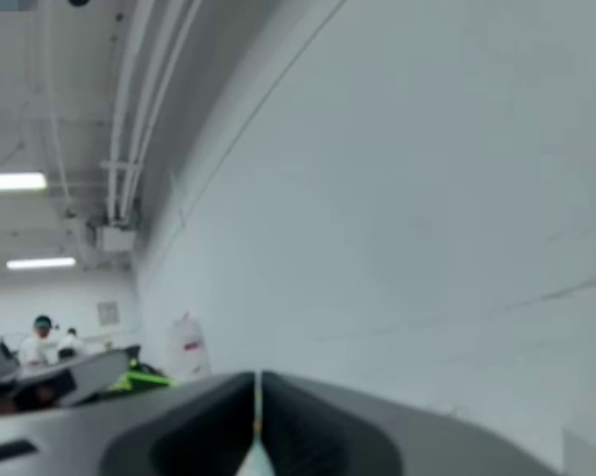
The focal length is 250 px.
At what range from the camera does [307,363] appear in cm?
83.2

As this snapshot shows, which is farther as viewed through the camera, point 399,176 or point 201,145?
point 201,145

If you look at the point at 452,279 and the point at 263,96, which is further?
the point at 263,96

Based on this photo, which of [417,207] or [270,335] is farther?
[270,335]

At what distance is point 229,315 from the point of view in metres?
1.24

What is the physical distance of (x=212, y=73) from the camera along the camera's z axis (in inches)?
46.86

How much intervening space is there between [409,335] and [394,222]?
0.906ft

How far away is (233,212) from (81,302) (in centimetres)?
497.1

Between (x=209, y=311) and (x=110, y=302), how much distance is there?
4.35 meters

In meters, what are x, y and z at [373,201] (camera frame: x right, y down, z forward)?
(0.190, -0.093, 0.624)

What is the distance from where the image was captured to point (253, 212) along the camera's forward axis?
1008 mm

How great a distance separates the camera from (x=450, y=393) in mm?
490

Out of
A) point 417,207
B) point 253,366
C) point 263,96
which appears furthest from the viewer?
point 253,366

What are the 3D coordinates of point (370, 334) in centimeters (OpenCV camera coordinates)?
(20.3, 25.9, 65.3)

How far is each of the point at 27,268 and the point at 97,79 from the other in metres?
4.52

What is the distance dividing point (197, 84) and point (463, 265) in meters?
1.63

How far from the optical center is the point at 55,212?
238.2 cm

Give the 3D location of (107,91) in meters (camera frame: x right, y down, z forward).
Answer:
(-1.513, -1.261, 1.530)

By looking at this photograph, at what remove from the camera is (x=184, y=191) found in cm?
160.4

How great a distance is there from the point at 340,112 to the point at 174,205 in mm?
1565

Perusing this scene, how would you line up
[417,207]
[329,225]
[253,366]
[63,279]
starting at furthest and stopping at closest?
[63,279], [253,366], [329,225], [417,207]

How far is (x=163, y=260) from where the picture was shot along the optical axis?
2.22 m

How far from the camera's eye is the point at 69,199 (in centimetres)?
181.2
